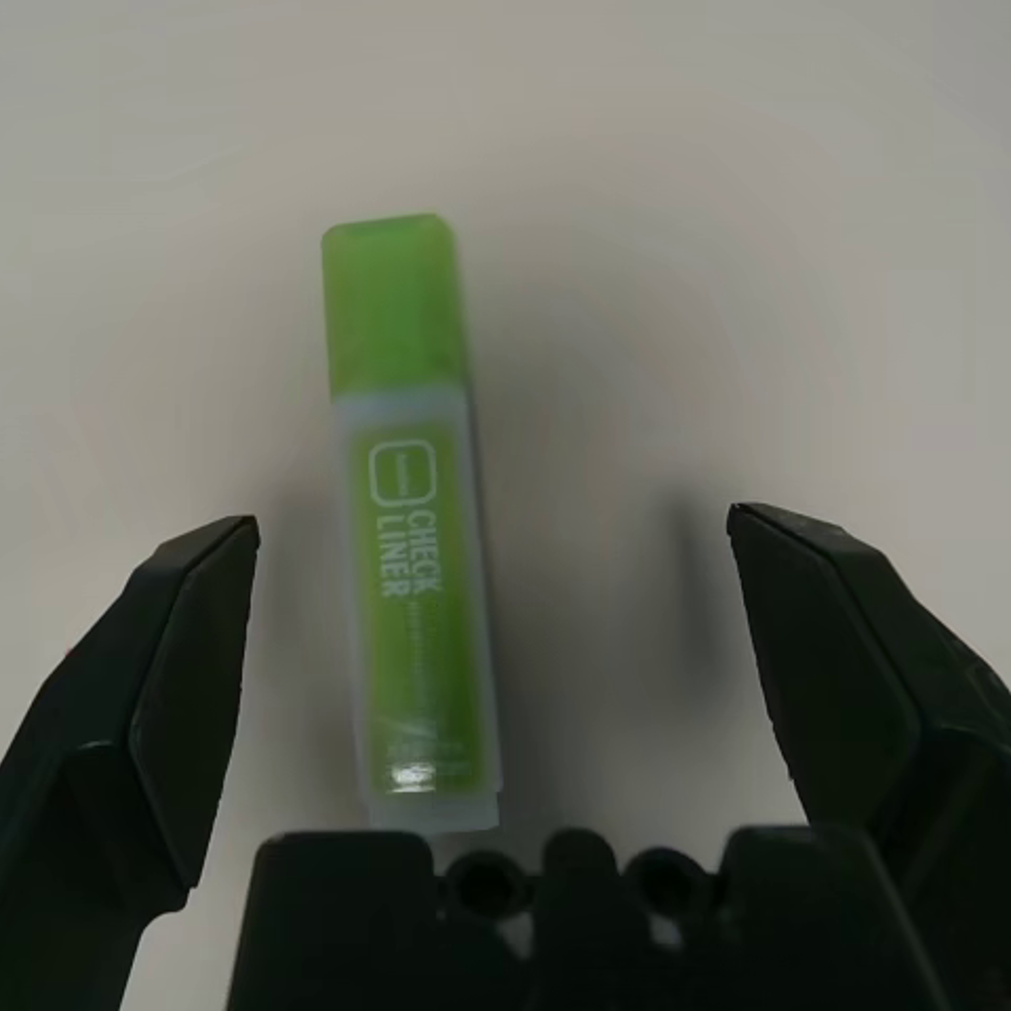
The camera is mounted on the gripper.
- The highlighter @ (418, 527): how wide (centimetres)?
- Just about 2.3 centimetres.
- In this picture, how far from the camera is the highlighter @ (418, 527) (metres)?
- It's 0.146 metres away.
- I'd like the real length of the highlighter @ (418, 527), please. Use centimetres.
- Roughly 11.2 centimetres at its longest.
